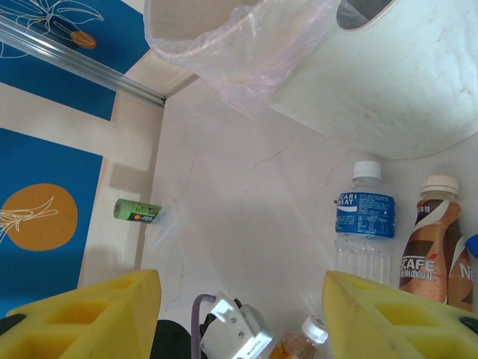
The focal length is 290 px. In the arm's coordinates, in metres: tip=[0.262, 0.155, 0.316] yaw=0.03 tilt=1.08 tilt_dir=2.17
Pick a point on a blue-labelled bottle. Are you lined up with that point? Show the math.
Blue-labelled bottle: at (364, 220)
Going straight down, the gripper lands at: (443, 291)
Offset right in the image ~ -0.058 m
Offset up in the image ~ 0.072 m
Image right, in the arm's axes = (cos(yaw), sin(yaw)) = (cos(0.03), sin(0.03)) = (1.000, 0.030)
Image up, in the arm's axes = (-sin(yaw), cos(yaw)) = (-0.030, 1.000)
Move = offset right * image right + offset up * image up = -0.058 * (1.000, 0.030) + 0.072 * (-0.030, 1.000) = (-0.060, 0.070) m
New position = tip + move = (0.262, 0.155) + (-0.060, 0.070) = (0.202, 0.225) m
Distance to move = sqrt((-0.060)**2 + 0.070**2) = 0.092 m
Lined up (within 0.02 m)? 0.092 >= 0.02, so no
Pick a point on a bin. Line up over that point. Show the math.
Bin: at (374, 67)
Going straight down, the gripper lands at: (443, 291)
Offset right in the image ~ 0.025 m (as if seen from straight overhead; perspective puts the point's pixel left of the landing spot)
Offset up in the image ~ 0.130 m
Image right, in the arm's axes = (cos(yaw), sin(yaw)) = (cos(0.03), sin(0.03)) = (1.000, 0.030)
Image up, in the arm's axes = (-sin(yaw), cos(yaw)) = (-0.030, 1.000)
Move = offset right * image right + offset up * image up = 0.025 * (1.000, 0.030) + 0.130 * (-0.030, 1.000) = (0.021, 0.131) m
New position = tip + move = (0.262, 0.155) + (0.021, 0.131) = (0.283, 0.286) m
Distance to move = sqrt(0.021**2 + 0.131**2) = 0.133 m
Lined up before moving (within 0.02 m)? 0.133 >= 0.02, so no
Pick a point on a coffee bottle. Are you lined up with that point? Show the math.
Coffee bottle: at (427, 239)
Going straight down, the gripper lands at: (443, 291)
Offset right in the image ~ -0.006 m
Offset up in the image ~ 0.046 m
Image right, in the arm's axes = (cos(yaw), sin(yaw)) = (cos(0.03), sin(0.03)) = (1.000, 0.030)
Image up, in the arm's axes = (-sin(yaw), cos(yaw)) = (-0.030, 1.000)
Move = offset right * image right + offset up * image up = -0.006 * (1.000, 0.030) + 0.046 * (-0.030, 1.000) = (-0.007, 0.046) m
New position = tip + move = (0.262, 0.155) + (-0.007, 0.046) = (0.255, 0.201) m
Distance to move = sqrt((-0.007)**2 + 0.046**2) = 0.047 m
Lined up (within 0.02 m)? 0.047 >= 0.02, so no
